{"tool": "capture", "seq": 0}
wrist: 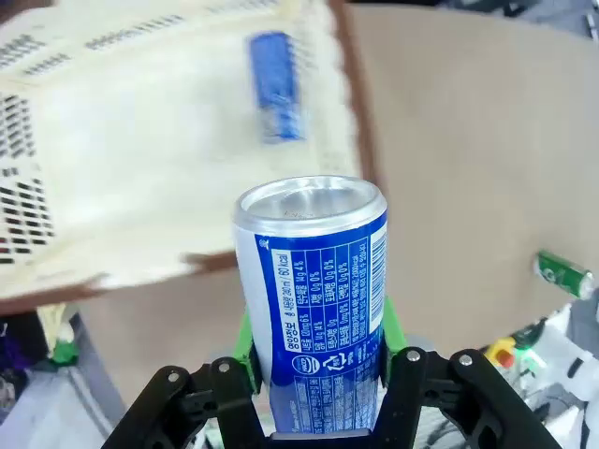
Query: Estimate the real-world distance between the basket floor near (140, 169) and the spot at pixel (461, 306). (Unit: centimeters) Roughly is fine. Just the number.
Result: 55
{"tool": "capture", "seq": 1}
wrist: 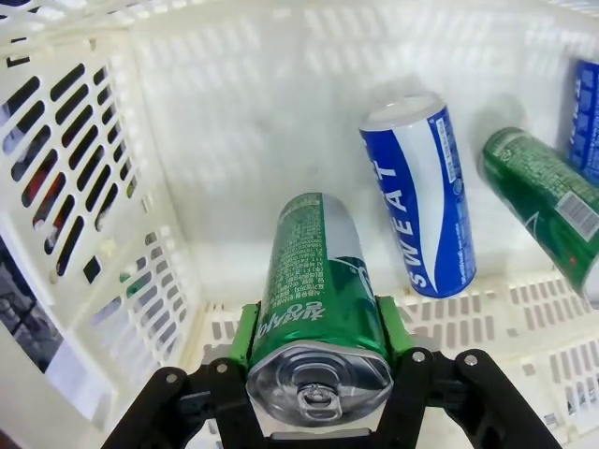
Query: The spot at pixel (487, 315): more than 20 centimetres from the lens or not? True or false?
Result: true
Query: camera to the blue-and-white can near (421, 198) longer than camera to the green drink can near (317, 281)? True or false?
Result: true
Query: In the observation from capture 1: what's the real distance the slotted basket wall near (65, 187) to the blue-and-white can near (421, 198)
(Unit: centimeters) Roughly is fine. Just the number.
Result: 18
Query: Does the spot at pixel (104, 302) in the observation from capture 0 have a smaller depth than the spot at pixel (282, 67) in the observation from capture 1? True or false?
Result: false
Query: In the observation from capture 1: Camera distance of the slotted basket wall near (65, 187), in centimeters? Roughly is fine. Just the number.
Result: 13
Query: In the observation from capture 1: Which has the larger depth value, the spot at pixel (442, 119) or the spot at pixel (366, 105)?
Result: spot at pixel (366, 105)
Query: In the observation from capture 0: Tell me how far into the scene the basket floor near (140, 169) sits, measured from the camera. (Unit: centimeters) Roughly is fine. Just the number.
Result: 40
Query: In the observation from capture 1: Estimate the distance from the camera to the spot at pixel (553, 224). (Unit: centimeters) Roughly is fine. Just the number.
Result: 14
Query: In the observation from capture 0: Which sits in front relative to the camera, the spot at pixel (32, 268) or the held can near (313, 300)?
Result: held can near (313, 300)
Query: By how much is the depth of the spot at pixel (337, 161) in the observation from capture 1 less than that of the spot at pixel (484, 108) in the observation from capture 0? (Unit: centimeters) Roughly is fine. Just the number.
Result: 23
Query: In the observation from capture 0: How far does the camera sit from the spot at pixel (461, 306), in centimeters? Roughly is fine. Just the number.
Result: 54
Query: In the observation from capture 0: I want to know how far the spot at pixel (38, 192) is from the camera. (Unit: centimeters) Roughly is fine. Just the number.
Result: 35
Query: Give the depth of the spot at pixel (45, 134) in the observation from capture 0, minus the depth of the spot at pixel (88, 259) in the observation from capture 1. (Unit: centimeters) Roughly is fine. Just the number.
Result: 22
